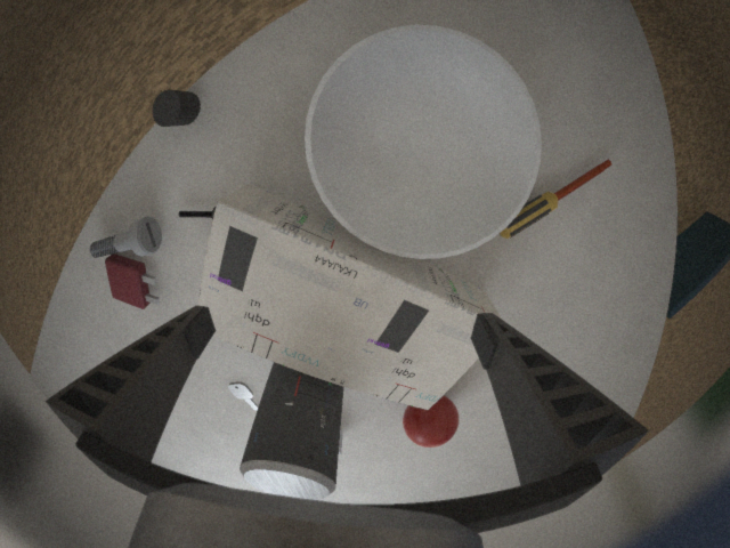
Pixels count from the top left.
Going by depth from the camera, is pixel 313,167 the nearer one relative to the bolt located at 197,214? Write 1 for yes and 0 for no.
Answer: 1
Depth reading at the cap located at 176,107?
Answer: 13.0 cm or so.
Please tell me the depth of the box located at 335,301 as seen from the camera.
Answer: 16.5 cm from the camera.
what is distance of the ball located at 431,422 to the camera
Answer: 23.1 cm, roughly.
depth of the can located at 294,436
Answer: Roughly 15.6 cm.
Estimate depth: pixel 522,48.
Answer: Approximately 13.0 cm.
Between the screwdriver located at 548,202 and pixel 56,199, which is further from where the shot was taken?
Answer: It's pixel 56,199.
Measure how far the bolt located at 197,214 and the screwdriver located at 548,202 are from each other.
Answer: Close to 24.8 cm.
